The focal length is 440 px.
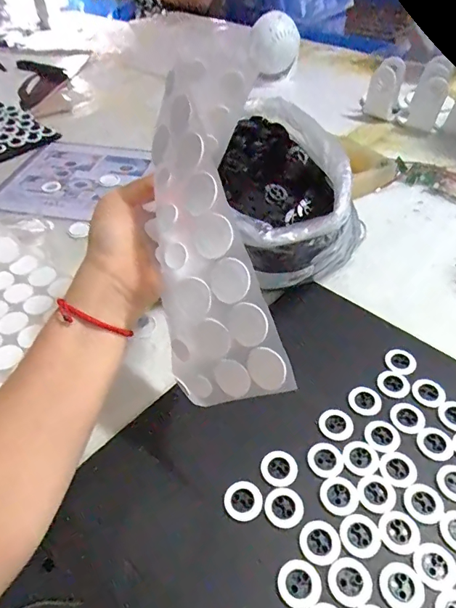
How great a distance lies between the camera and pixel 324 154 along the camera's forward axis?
431mm

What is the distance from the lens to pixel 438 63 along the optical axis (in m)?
0.72

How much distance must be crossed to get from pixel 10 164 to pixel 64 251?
29.0 cm

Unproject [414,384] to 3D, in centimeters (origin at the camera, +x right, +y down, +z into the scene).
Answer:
(17.2, 7.5, 40.3)

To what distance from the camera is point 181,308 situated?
0.31 m

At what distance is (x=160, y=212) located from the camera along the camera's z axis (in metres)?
0.32

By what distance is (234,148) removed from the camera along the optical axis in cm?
49.1

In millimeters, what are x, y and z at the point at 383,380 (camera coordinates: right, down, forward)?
(145, 72, 407)

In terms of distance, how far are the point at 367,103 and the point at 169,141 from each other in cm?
62.1

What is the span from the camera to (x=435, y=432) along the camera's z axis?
1.216ft

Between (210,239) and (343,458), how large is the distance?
0.21 m

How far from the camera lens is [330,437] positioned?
14.62 inches

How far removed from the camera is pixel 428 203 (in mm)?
621

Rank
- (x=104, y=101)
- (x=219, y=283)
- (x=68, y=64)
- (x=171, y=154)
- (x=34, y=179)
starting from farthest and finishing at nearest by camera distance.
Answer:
(x=68, y=64) → (x=104, y=101) → (x=34, y=179) → (x=171, y=154) → (x=219, y=283)

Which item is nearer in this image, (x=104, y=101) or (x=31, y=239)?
(x=31, y=239)

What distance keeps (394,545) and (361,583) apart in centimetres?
3.7

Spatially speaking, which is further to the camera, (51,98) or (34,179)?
(51,98)

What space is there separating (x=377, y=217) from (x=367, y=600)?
1.497 ft

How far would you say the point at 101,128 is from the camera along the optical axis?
2.707 ft

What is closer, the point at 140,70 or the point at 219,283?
the point at 219,283

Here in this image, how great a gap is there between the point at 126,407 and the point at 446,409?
0.30 meters

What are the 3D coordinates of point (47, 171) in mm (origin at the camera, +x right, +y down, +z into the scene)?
(-291, -214, 703)

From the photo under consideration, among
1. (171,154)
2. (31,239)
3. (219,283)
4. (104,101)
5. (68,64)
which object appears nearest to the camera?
(219,283)
